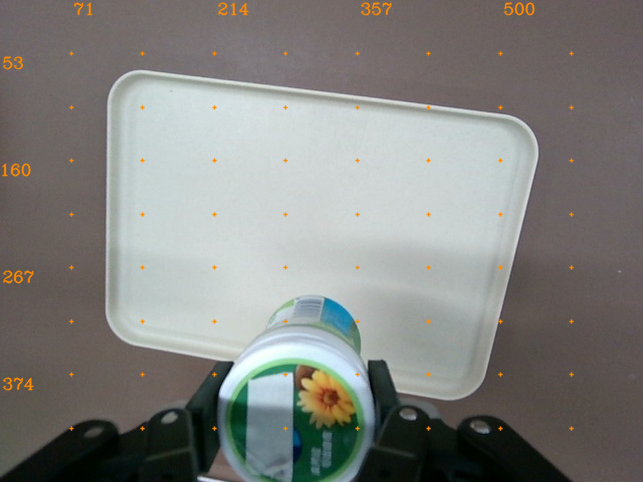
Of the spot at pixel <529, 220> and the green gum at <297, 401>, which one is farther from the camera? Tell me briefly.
That would be the spot at pixel <529, 220>.
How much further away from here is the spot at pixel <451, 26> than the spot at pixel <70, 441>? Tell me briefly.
225 mm, approximately.
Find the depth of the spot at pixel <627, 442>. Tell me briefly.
Estimated at 379 mm.
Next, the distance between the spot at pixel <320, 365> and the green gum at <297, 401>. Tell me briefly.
They're about 14 mm apart.
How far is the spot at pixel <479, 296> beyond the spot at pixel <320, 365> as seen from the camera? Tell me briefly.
Roughly 237 mm farther from the camera.
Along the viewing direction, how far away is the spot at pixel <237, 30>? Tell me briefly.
I'd say 338 mm.
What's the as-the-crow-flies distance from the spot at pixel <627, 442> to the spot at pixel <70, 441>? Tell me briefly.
About 482 mm apart.
